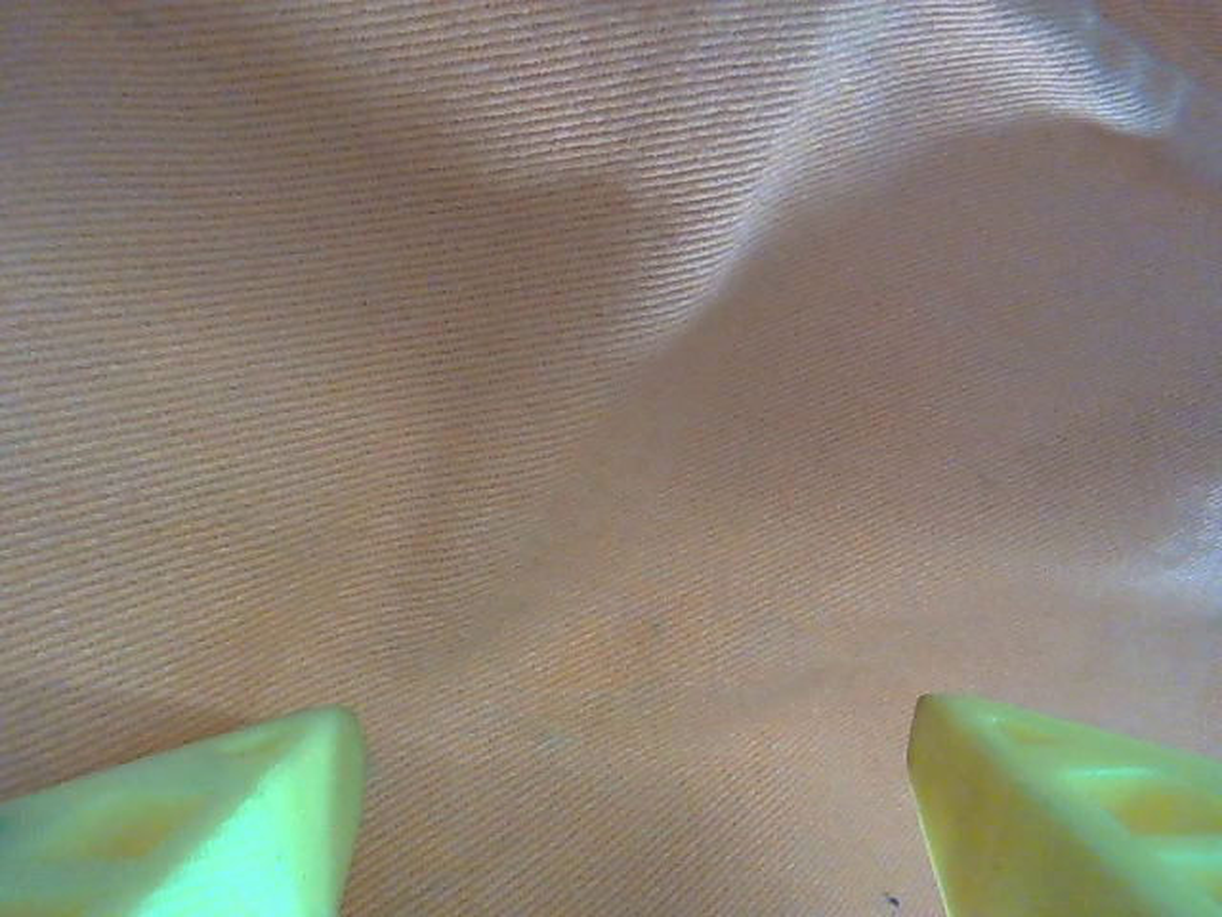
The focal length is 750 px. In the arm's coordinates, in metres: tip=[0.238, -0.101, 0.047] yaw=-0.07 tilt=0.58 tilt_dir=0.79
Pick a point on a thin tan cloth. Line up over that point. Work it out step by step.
Thin tan cloth: at (617, 396)
Where the gripper would land: (564, 680)
Offset right in the image ≈ 0.008 m
Offset up in the image ≈ 0.045 m
Image right, in the arm's axes = (cos(yaw), sin(yaw)) = (cos(-0.07), sin(-0.07)) = (0.998, -0.070)
Image up, in the arm's axes = (-sin(yaw), cos(yaw)) = (0.070, 0.998)
Move = offset right × image right + offset up × image up = 0.008 × (0.998, -0.070) + 0.045 × (0.070, 0.998) = (0.011, 0.044) m
New position = tip + move = (0.238, -0.101) + (0.011, 0.044) = (0.249, -0.057) m
Distance to move = √(0.011² + 0.044²) = 0.045 m
Lined up already (within 0.02 m)? 0.045 ≥ 0.02, so no
